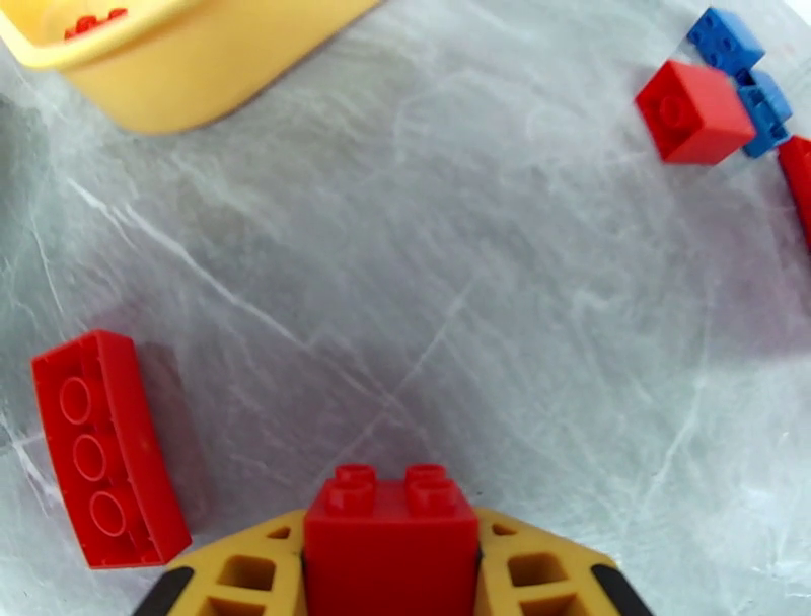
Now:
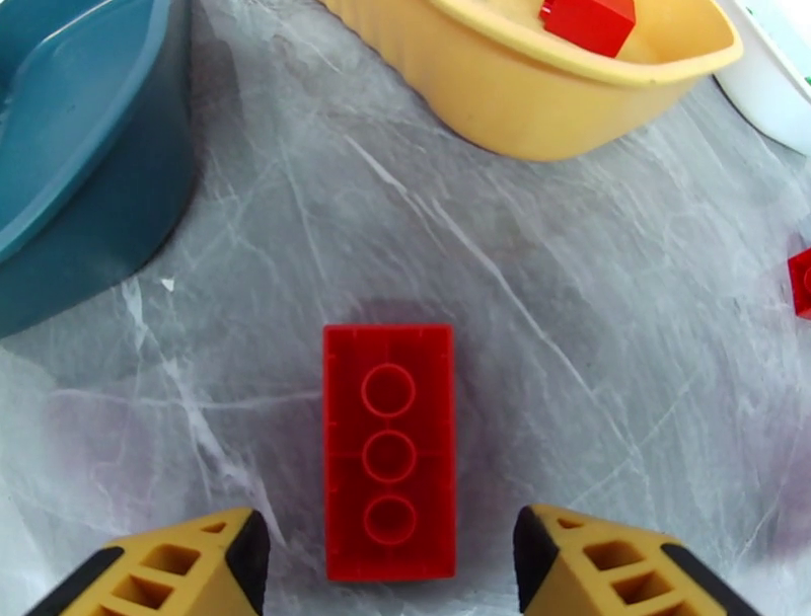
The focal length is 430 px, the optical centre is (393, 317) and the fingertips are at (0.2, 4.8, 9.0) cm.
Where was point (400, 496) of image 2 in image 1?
[106, 491]
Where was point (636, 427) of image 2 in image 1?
[383, 371]
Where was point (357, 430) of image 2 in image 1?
[66, 438]
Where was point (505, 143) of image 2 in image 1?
[163, 123]
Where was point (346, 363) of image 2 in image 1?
[48, 385]
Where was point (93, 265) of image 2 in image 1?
out of view
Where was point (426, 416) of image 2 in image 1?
[101, 416]
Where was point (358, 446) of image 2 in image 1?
[70, 452]
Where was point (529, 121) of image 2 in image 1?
[148, 98]
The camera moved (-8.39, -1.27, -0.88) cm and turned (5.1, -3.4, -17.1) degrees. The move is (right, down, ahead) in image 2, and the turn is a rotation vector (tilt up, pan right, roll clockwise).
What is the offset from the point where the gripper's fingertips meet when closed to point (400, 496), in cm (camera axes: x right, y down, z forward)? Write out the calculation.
Match in image 1: (106, 491)
Lens distortion: too large to triangulate
Estimated depth ≈ 9.5 cm
Right of the camera ≈ 0.2 cm
Down from the camera ≈ 4.2 cm
From the fingertips = (right, down, depth) − fingertips = (0.2, 4.2, 9.5) − (0.2, 4.8, 9.0) = (0.0, -0.6, 0.5) cm
Between the fingers? maybe
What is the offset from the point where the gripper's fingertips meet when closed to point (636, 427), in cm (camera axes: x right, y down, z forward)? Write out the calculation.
Match in image 1: (383, 371)
Lens distortion: too large to triangulate
Estimated depth ≈ 12.3 cm
Right of the camera ≈ 8.2 cm
Down from the camera ≈ 3.7 cm
From the fingertips = (right, down, depth) − fingertips = (8.2, 3.7, 12.3) − (0.2, 4.8, 9.0) = (8.0, -1.1, 3.3) cm
Between the fingers? no
